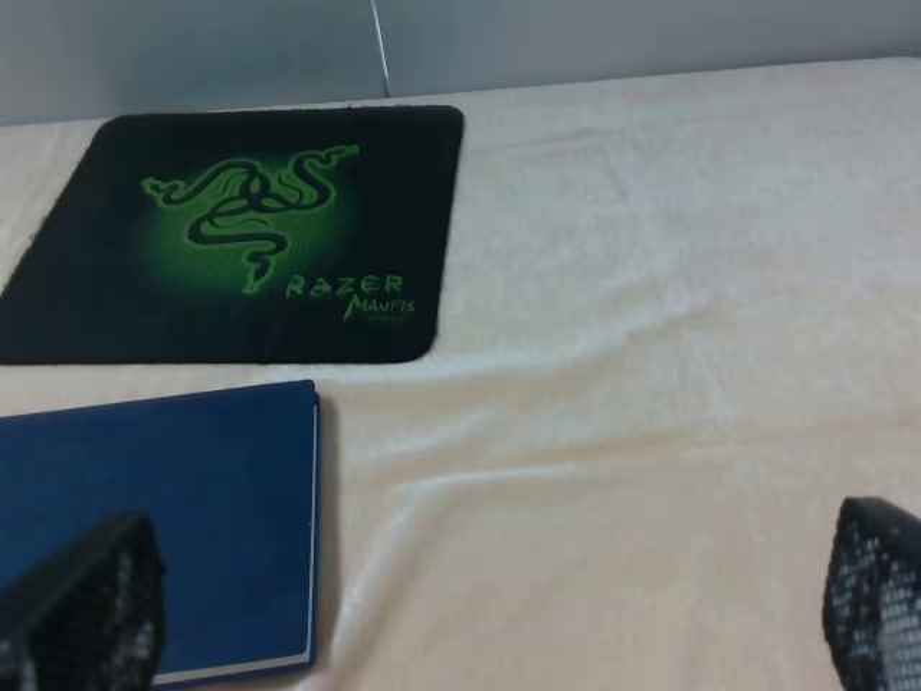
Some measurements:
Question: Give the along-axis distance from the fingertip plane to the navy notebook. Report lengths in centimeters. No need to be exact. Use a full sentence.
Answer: The approach depth from the fingertips to the navy notebook is about 28cm.

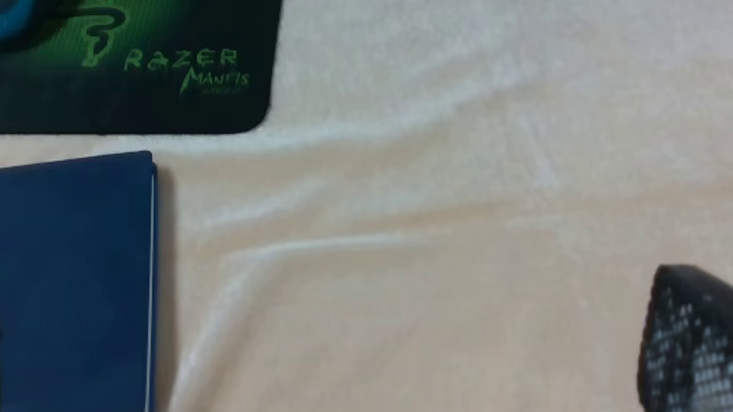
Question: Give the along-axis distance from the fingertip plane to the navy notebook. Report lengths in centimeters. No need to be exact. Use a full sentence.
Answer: The approach depth from the fingertips to the navy notebook is about 28cm.

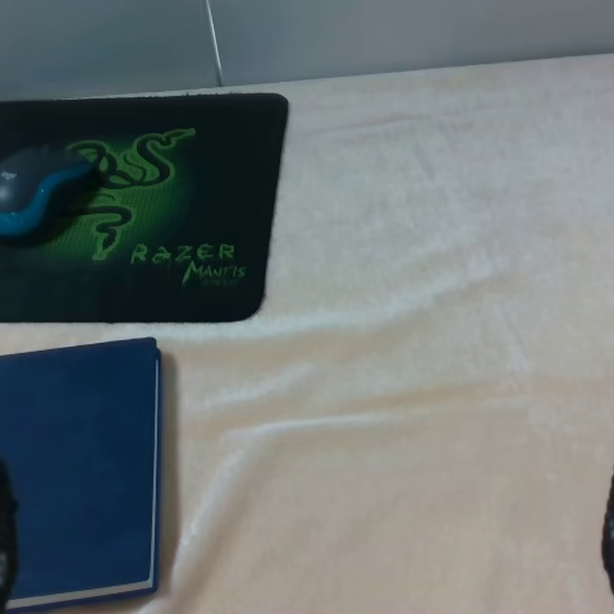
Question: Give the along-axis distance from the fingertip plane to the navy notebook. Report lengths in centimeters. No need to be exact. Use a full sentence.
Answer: The approach depth from the fingertips to the navy notebook is about 28cm.

